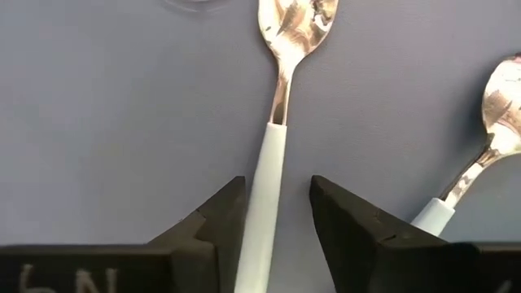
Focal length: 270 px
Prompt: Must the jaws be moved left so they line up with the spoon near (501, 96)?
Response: no

